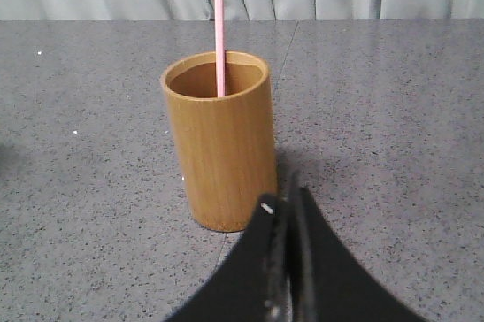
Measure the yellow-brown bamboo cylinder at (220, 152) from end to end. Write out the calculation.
True size ≈ 14.8 cm
Edges: (213, 52), (226, 231)
Size in pixels = √((226 − 213)² + (231 − 52)²) = 179 px
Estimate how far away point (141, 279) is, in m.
0.33
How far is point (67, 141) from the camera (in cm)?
49.1
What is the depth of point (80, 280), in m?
0.34
